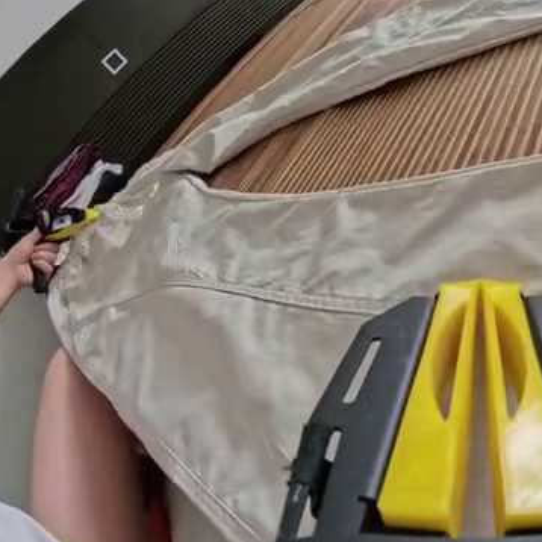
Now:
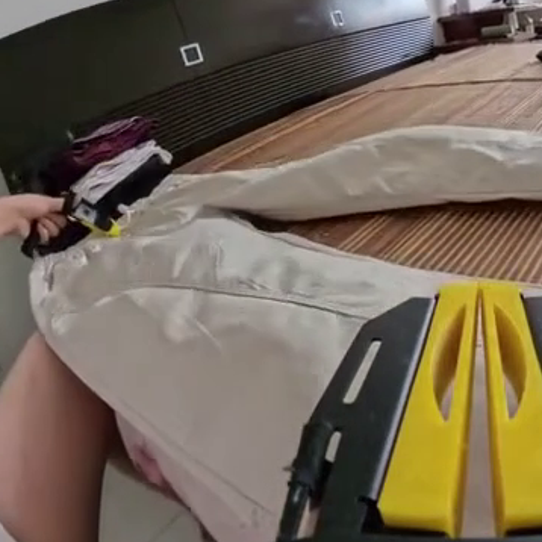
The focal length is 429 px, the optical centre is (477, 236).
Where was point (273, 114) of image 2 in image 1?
[215, 76]
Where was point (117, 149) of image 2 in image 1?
[72, 184]
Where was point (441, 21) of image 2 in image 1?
out of view
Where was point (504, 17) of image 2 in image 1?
out of view
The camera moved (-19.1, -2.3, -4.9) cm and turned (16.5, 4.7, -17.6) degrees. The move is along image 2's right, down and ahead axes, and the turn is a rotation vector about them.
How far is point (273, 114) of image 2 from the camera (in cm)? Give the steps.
Same point in image 1: (215, 76)
Lens distortion: too large to triangulate
Depth ~ 182.2 cm
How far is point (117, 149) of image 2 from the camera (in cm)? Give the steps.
Same point in image 1: (72, 184)
Lens distortion: too large to triangulate
Depth ~ 90.1 cm
